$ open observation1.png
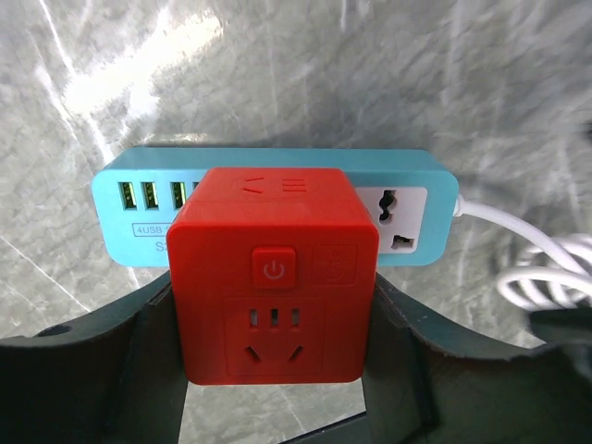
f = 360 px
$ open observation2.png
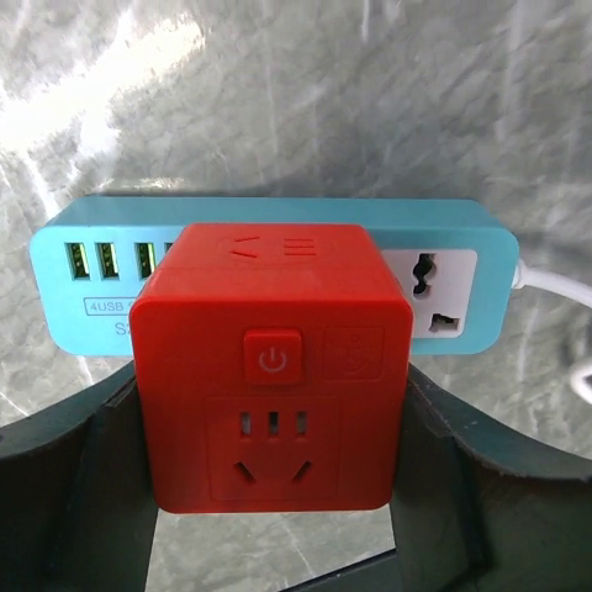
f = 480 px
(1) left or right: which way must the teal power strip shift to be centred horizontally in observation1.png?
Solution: Right.
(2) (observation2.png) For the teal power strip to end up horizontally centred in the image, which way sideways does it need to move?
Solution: Right.
